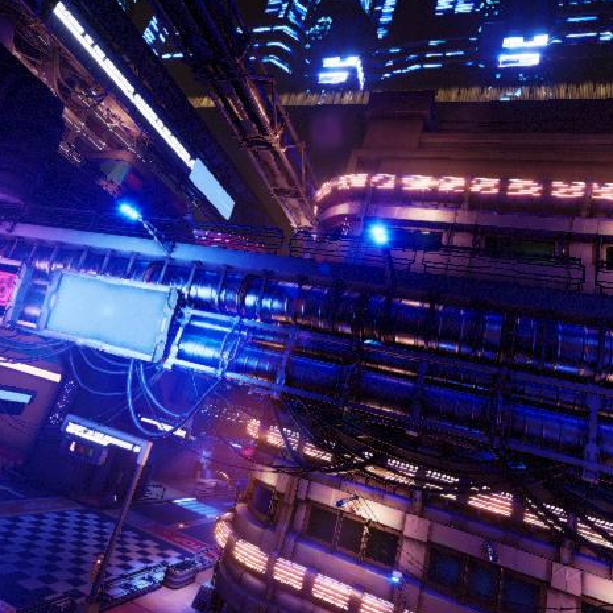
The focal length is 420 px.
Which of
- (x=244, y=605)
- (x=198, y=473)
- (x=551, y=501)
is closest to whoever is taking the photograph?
(x=551, y=501)

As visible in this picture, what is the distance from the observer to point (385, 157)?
2489 cm

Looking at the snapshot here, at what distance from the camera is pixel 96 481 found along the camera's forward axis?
36659 millimetres

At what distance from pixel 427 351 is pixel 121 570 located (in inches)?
869

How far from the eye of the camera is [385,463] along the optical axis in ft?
56.7

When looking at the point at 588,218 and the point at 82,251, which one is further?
the point at 82,251

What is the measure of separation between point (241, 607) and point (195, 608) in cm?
638

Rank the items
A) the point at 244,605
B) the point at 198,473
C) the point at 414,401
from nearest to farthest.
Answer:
the point at 414,401, the point at 244,605, the point at 198,473

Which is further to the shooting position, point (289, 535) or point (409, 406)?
point (289, 535)

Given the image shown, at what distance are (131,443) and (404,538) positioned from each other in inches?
501

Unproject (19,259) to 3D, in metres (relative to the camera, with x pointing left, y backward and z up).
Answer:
(15.09, -22.22, 2.57)

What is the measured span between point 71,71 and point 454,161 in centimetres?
4474

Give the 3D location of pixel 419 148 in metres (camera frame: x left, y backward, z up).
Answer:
(-6.87, -24.84, 9.63)

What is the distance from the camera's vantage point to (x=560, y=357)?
1308cm

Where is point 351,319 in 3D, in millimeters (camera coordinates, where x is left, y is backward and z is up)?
(-1655, -15551, -432)

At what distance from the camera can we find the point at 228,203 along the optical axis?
74.2 metres

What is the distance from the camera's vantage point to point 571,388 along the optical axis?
13027 millimetres

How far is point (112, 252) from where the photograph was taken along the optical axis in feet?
66.4

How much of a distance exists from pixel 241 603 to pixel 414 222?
60.4 feet

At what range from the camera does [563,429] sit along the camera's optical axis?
1298cm

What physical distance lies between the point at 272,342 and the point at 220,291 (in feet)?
9.80

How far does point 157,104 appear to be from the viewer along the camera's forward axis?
57146 mm

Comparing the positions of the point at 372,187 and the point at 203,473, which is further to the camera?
the point at 203,473
